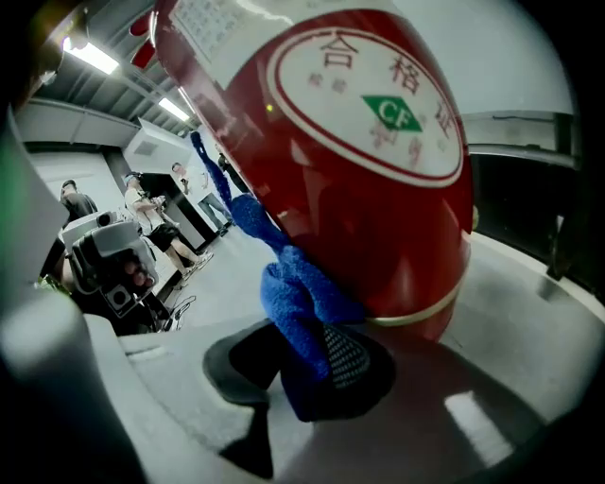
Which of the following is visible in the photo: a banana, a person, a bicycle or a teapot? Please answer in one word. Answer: Person
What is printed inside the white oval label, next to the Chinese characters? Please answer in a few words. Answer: A green diamond with letters
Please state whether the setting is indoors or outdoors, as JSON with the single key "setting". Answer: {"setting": "indoors"}
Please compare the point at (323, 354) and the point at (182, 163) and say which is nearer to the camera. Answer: The point at (323, 354).
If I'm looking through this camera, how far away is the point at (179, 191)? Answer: Approx. 3.1m.
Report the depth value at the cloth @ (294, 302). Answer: Approx. 0.1m.
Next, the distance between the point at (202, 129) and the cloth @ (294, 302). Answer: Approx. 5.3m.
